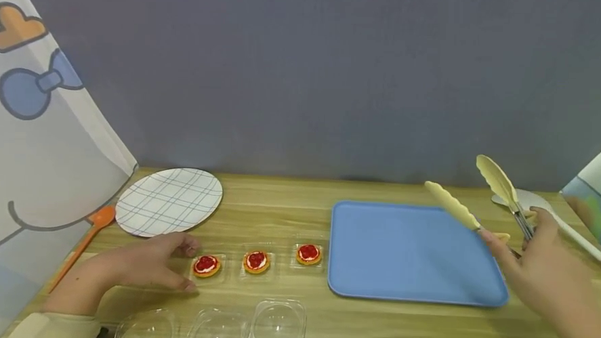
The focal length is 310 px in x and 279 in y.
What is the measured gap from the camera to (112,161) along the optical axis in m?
0.66

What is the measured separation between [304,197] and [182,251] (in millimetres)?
259

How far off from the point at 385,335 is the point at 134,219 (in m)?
0.50

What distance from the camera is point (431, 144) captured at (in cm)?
78.7

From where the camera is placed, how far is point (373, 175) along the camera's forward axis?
2.455ft

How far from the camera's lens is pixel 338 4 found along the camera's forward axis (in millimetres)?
741

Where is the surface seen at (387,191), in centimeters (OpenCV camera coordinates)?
(20.3, 5.7, 69.8)

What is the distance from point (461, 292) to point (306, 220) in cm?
30.7

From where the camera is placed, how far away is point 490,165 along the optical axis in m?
0.45

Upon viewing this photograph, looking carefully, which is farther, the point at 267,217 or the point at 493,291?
the point at 267,217

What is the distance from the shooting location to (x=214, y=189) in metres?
0.68

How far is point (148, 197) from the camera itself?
66.9 centimetres

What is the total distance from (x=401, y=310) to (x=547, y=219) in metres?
0.26

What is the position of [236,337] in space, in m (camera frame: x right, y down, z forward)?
(-0.088, 0.262, 0.452)

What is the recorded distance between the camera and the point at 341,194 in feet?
2.25

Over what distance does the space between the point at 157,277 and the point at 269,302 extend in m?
0.17

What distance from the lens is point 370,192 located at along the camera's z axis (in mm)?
692

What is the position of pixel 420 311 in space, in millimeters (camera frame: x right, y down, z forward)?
(188, 248, 470)

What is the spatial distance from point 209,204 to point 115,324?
0.26 m
